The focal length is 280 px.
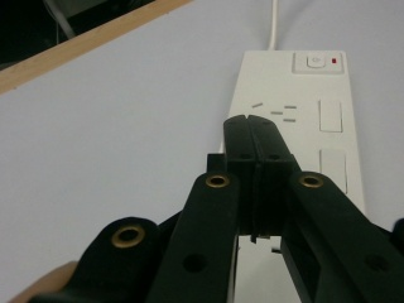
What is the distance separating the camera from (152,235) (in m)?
0.06

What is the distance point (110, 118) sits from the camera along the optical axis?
0.26 m

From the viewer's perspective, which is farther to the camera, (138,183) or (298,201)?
(138,183)

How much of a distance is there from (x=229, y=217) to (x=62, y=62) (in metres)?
0.38

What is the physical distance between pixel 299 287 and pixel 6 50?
6.867 ft

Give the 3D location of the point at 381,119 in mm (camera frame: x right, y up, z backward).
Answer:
(137, 25, -196)

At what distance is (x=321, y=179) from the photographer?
0.250 ft

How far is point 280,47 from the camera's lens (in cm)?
27.9

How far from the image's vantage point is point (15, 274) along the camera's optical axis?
0.18 m

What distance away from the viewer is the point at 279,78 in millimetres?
212

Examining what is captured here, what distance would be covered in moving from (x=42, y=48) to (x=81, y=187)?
1.85m

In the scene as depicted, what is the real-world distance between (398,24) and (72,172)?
0.34 meters

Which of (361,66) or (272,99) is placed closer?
(272,99)

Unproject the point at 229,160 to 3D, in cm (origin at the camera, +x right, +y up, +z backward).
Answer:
(0.9, -0.3, -8.4)

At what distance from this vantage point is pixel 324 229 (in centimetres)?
5.8

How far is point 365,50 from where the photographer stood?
9.86 inches

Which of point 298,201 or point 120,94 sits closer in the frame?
point 298,201
